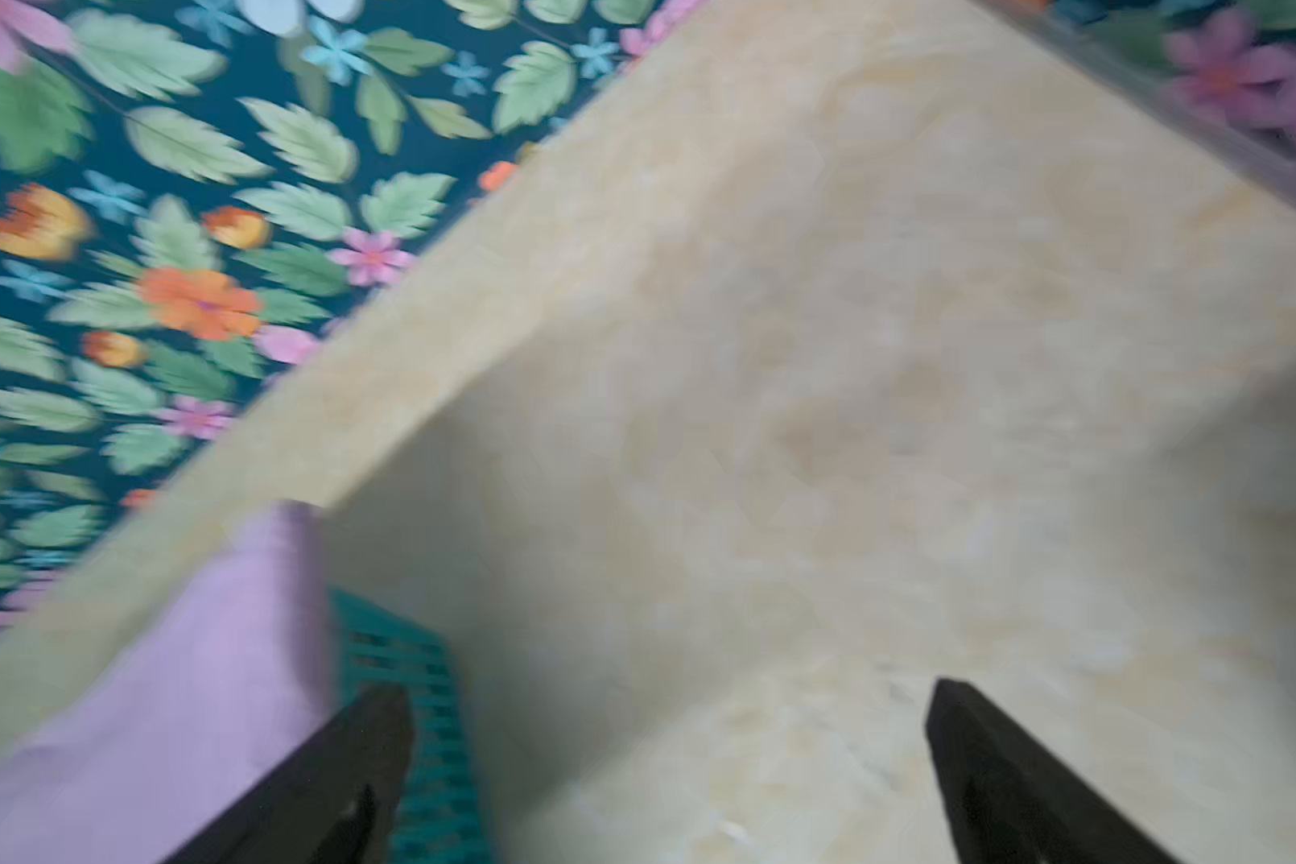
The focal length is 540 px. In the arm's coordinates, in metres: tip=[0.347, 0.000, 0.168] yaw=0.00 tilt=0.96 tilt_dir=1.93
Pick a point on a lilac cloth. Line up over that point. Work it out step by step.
Lilac cloth: pixel (210, 700)
Where the gripper would land: (820, 687)
Offset right in the picture ≈ -0.175 m
Offset up in the picture ≈ -0.003 m
Picture right, in the arm's axes = (cos(yaw), sin(yaw)) = (cos(0.00), sin(0.00)) = (1.000, 0.000)
Picture up, in the arm's axes = (-sin(yaw), cos(yaw)) = (0.000, 1.000)
Move = offset right × picture right + offset up × picture up = -0.175 × (1.000, 0.000) + (-0.003) × (0.000, 1.000) = (-0.175, -0.003) m
Goal = tip + move = (0.347, 0.000) + (-0.175, -0.003) = (0.172, -0.003) m
Length of the move = √((-0.175)² + (-0.003)²) = 0.175 m
Lined up already (within 0.02 m)? 0.175 ≥ 0.02, so no
